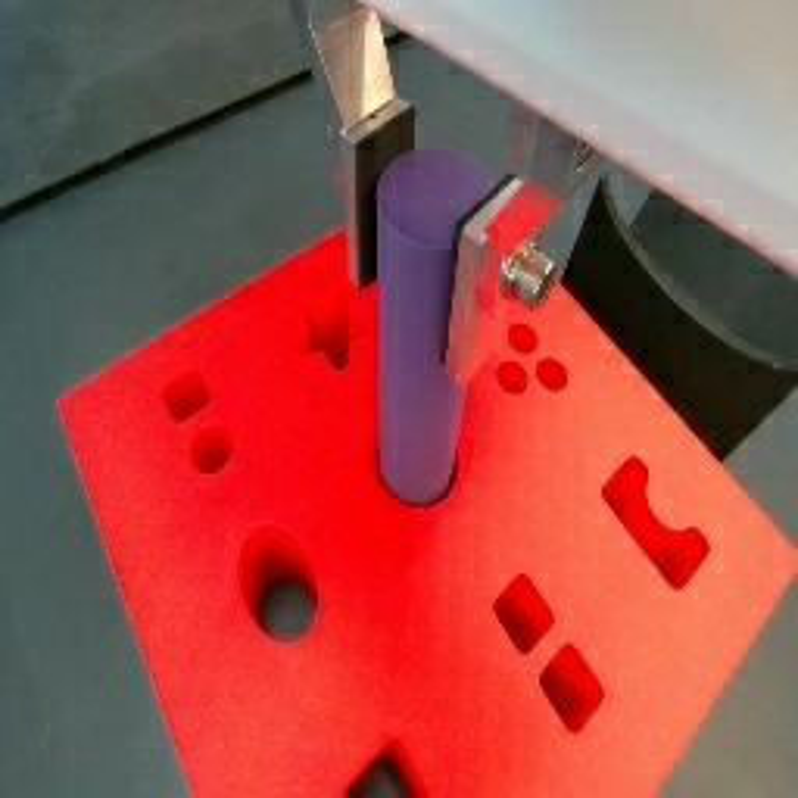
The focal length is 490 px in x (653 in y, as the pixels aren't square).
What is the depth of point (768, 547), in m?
0.202
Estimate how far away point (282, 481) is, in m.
0.200
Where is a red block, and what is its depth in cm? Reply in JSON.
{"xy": [587, 584], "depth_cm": 19.0}
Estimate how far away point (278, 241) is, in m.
0.320
